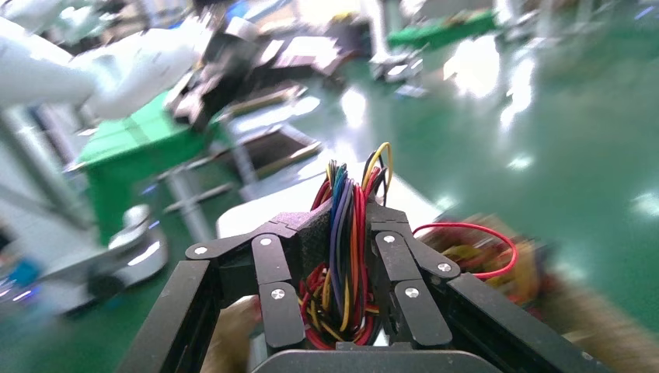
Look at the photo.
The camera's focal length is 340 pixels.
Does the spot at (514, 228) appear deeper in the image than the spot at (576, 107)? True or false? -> false
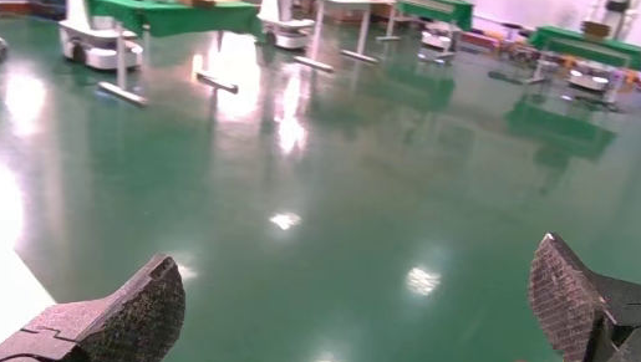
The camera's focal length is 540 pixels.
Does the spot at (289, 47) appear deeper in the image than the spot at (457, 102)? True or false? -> true
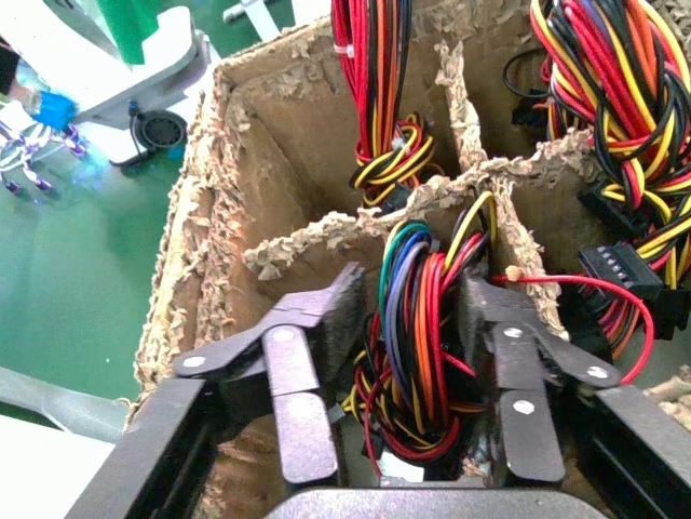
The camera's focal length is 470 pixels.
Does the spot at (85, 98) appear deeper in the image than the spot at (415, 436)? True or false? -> true
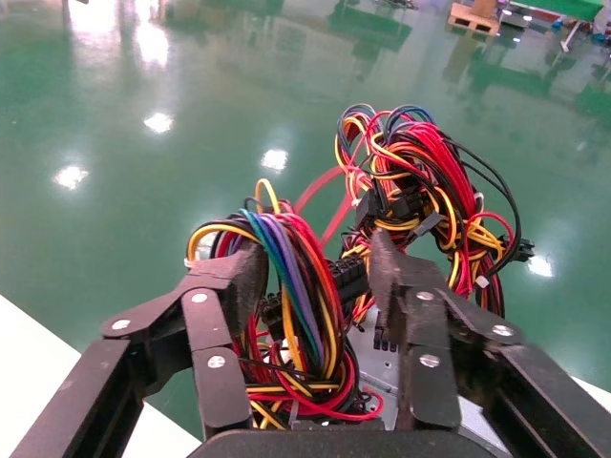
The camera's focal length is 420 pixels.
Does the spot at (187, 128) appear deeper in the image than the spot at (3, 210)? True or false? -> true
